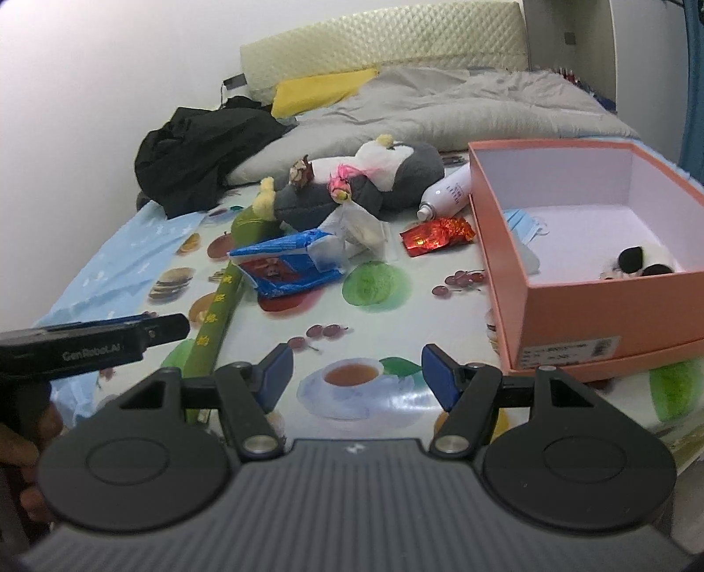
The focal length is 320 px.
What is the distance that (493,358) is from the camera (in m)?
0.294

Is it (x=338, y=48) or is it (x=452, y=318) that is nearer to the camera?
(x=452, y=318)

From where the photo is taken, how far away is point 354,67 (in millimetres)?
1748

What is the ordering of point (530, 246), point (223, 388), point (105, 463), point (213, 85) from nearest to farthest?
1. point (105, 463)
2. point (223, 388)
3. point (530, 246)
4. point (213, 85)

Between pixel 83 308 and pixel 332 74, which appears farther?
pixel 332 74

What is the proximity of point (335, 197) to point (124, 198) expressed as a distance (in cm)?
145.6

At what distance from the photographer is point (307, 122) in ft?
3.618

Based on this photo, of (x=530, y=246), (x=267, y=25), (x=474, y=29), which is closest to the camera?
(x=530, y=246)

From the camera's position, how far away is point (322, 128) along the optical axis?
0.965 m

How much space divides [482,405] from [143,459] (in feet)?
0.247

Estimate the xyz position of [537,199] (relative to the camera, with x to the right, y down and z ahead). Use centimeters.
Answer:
(30.2, -12.2, 47.6)

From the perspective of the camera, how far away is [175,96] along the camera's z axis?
164.8cm

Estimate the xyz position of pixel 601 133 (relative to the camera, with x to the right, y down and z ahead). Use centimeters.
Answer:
(71.6, -40.5, 68.9)

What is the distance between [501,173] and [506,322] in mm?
299

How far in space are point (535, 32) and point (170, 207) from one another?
224.2 cm

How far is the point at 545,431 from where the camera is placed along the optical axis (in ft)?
0.177

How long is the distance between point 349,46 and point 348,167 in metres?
1.694

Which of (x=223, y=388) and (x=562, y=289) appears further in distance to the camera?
(x=562, y=289)

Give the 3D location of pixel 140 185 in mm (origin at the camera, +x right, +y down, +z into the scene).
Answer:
(-638, -257, 791)

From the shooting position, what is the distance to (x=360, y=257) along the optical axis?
477 mm

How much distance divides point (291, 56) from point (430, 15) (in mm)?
910

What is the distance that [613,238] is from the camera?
1.239ft

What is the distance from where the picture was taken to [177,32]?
1568mm
